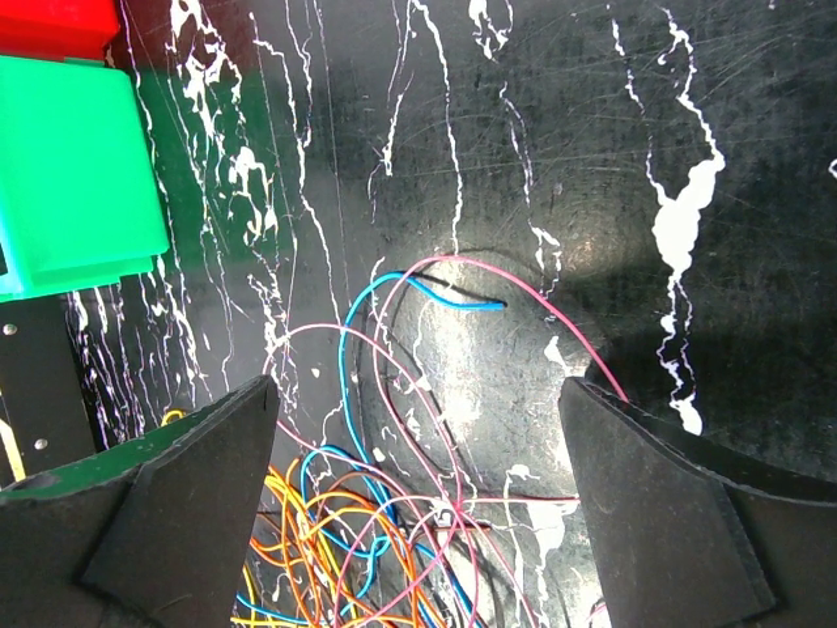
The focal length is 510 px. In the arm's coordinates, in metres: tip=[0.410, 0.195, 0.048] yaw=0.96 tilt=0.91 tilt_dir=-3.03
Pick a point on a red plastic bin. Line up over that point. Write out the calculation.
Red plastic bin: at (39, 29)
Spot straight below the gripper: (485, 357)
Offset right in the picture ≈ -0.236 m
Offset up in the picture ≈ 0.137 m
Picture right, in the arm's axes = (cos(yaw), sin(yaw)) = (cos(0.96), sin(0.96)) = (0.574, 0.819)
Picture up, in the arm's axes = (-sin(yaw), cos(yaw)) = (-0.819, 0.574)
Move = offset right * picture right + offset up * picture up = -0.236 * (0.574, 0.819) + 0.137 * (-0.819, 0.574) = (-0.248, -0.115) m
Goal = tip + move = (0.410, 0.195) + (-0.248, -0.115) = (0.162, 0.080) m
Distance to move = sqrt((-0.248)^2 + (-0.115)^2) = 0.273 m
Already lined up (within 0.02 m)? 0.273 >= 0.02, so no
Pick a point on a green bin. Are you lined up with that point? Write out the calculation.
Green bin: at (83, 225)
Spot straight below the gripper: (485, 357)
Offset right in the picture ≈ -0.215 m
Offset up in the picture ≈ 0.041 m
Picture right, in the arm's axes = (cos(yaw), sin(yaw)) = (cos(0.96), sin(0.96)) = (0.574, 0.819)
Picture up, in the arm's axes = (-sin(yaw), cos(yaw)) = (-0.819, 0.574)
Move = offset right * picture right + offset up * picture up = -0.215 * (0.574, 0.819) + 0.041 * (-0.819, 0.574) = (-0.157, -0.153) m
Goal = tip + move = (0.410, 0.195) + (-0.157, -0.153) = (0.253, 0.042) m
Distance to move = sqrt((-0.157)^2 + (-0.153)^2) = 0.219 m
Lined up (within 0.02 m)? 0.219 >= 0.02, so no
